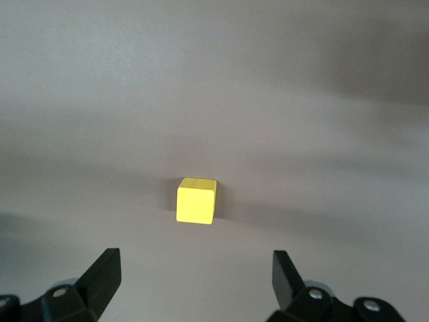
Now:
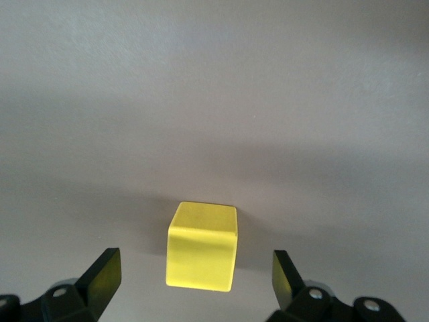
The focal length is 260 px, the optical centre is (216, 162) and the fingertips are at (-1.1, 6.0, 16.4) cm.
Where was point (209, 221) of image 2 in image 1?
[199, 185]
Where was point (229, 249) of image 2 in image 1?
[210, 198]
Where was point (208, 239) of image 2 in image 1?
[199, 193]
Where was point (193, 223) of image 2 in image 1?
[190, 186]
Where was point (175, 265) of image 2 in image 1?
[181, 208]
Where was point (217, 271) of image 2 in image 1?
[204, 211]
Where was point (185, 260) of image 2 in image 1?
[187, 205]
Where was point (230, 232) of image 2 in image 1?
[211, 190]
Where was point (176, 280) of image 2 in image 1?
[182, 217]
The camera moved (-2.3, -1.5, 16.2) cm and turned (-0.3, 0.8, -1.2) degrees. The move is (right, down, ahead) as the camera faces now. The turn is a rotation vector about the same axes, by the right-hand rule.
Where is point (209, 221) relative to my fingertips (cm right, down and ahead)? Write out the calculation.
Same point in image 1: (199, 185)
Lens distortion: small
Corrected for the turn = (199, 185) rotated by (0.3, -0.8, 1.2) degrees = (195, 183)
Disparity in y = 183 - 221 = -38 px
Pixels from centre = 183 - 162 = 21 px
Depth = (focal length * move down - pixels from centre * move ahead) / disparity = (260 * (-1.5) - 21 * 16.2) / (-38) = (-390 - 340.2) / (-38) = -730.2 / (-38) = 19.2 cm
Right of the camera = (x - centre x) * depth / focal length = (209 - 216) * 19.2 / 260 = -0.5 cm
Down from the camera = (y - centre y) * depth / focal length = (221 - 162) * 19.2 / 260 = 4.4 cm
Offset = (right, down, depth) - fingertips = (-0.5, 4.4, 19.2) - (-1.1, 6.0, 16.4) = (0.6, -1.6, 2.8) cm
Between the fingers? no
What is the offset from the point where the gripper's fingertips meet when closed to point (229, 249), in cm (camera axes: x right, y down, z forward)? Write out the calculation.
Same point in image 1: (210, 198)
Lens distortion: small
Corrected for the turn = (210, 198) rotated by (0.3, -0.8, 1.2) degrees = (206, 196)
Disparity in y = 196 - 249 = -53 px
Pixels from centre = 196 - 162 = 34 px
Depth = (focal length * move down - pixels from centre * move ahead) / disparity = (260 * (-1.5) - 34 * 16.2) / (-53) = (-390 - 550.8) / (-53) = -940.8 / (-53) = 17.8 cm
Right of the camera = (x - centre x) * depth / focal length = (229 - 216) * 17.8 / 260 = 0.9 cm
Down from the camera = (y - centre y) * depth / focal length = (249 - 162) * 17.8 / 260 = 6.0 cm
Offset = (right, down, depth) - fingertips = (0.9, 6.0, 17.8) - (-1.1, 6.0, 16.4) = (2.0, 0.0, 1.4) cm
Between the fingers? maybe
